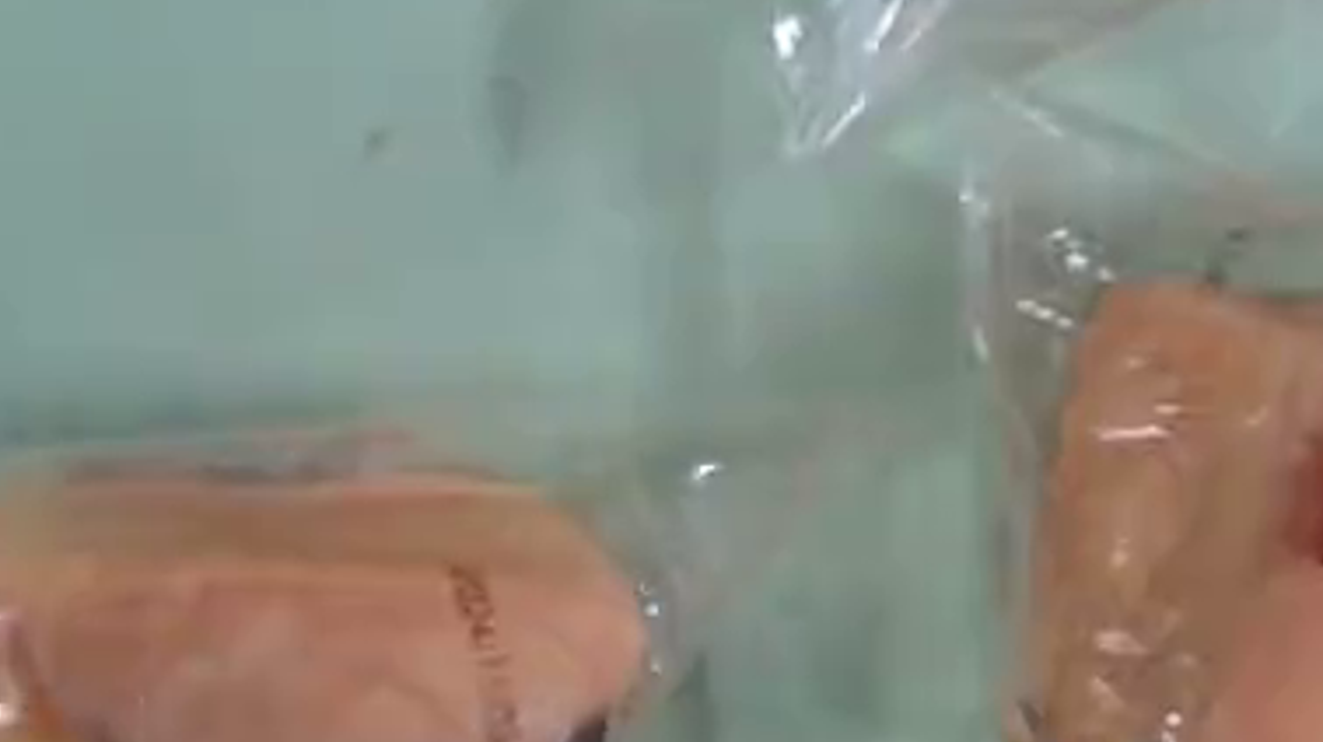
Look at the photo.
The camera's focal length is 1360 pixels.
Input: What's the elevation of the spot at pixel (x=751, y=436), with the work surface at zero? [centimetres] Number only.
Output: 0
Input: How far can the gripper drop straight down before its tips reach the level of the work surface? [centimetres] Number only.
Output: 2
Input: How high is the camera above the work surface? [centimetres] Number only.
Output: 16
